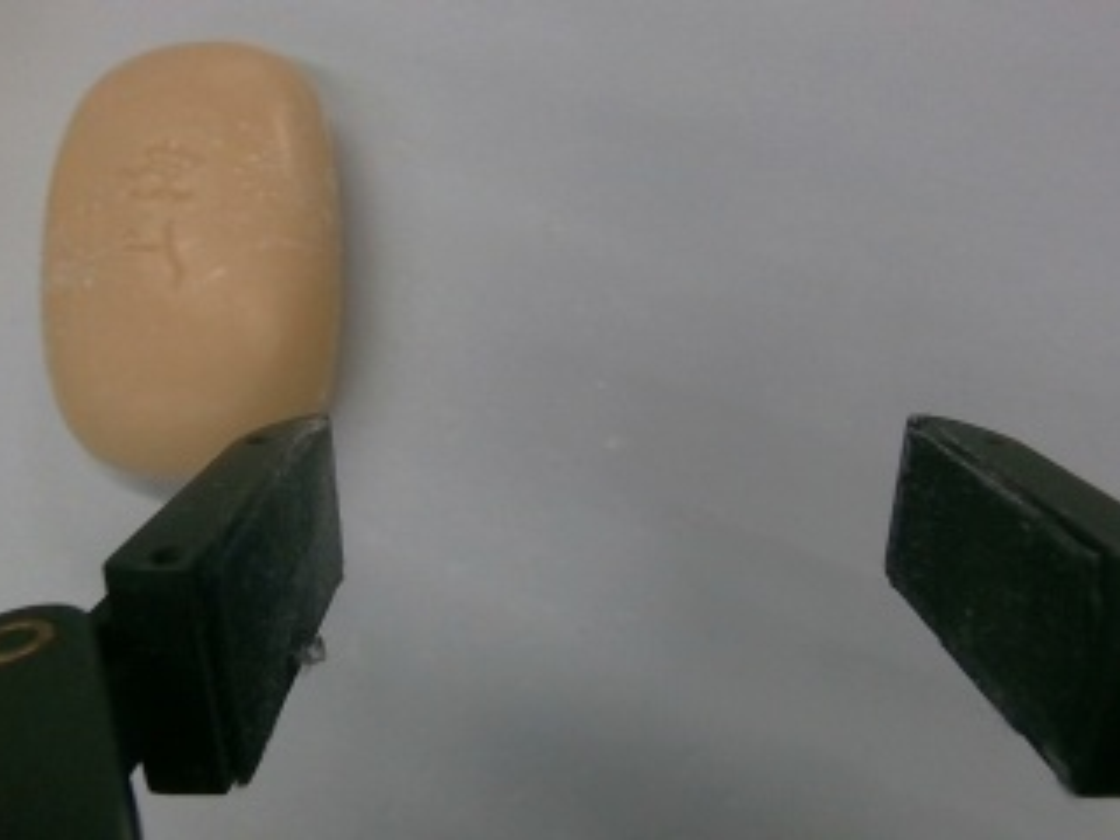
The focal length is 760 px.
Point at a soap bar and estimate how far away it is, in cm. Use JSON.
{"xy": [194, 208], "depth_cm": 14.1}
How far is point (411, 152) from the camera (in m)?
0.166
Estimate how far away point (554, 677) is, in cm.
13.8
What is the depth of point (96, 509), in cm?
15.4
